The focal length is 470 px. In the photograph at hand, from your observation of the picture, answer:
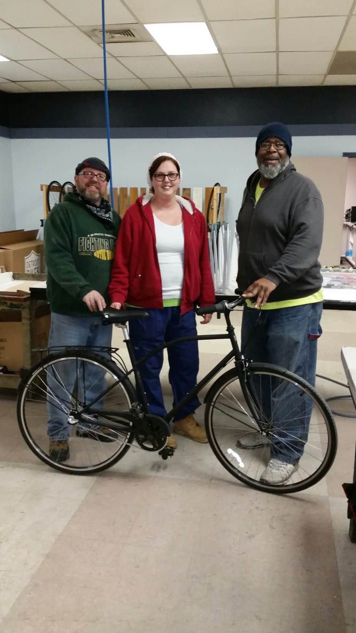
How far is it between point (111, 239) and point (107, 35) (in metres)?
2.78

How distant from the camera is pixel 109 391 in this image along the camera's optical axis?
207 centimetres

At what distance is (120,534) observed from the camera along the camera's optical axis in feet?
5.92

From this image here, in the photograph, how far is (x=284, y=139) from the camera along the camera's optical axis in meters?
1.95

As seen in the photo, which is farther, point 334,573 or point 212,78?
point 212,78

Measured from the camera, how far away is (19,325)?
2.94 metres

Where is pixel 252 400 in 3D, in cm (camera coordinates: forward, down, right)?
(199, 35, 31)

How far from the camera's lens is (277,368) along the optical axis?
1.93 m

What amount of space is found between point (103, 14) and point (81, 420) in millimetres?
1901

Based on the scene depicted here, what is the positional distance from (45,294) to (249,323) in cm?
123

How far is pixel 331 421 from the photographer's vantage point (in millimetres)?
1871

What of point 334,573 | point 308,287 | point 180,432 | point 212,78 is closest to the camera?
point 334,573

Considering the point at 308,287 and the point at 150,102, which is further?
the point at 150,102

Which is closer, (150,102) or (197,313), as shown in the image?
(197,313)

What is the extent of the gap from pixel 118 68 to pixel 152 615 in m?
5.11

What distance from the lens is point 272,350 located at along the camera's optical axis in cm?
209

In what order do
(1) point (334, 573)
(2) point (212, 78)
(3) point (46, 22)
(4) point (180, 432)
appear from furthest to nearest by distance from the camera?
(2) point (212, 78) → (3) point (46, 22) → (4) point (180, 432) → (1) point (334, 573)

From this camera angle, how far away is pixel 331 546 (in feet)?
5.76

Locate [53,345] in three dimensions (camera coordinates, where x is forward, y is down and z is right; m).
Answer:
(2.25, 0.14, -0.60)

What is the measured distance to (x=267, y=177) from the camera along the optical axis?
1.99m

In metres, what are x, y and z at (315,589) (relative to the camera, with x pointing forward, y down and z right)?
(1.56, 0.89, 0.45)

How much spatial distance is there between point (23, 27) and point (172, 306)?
3154mm

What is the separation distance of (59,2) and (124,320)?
2.79 meters
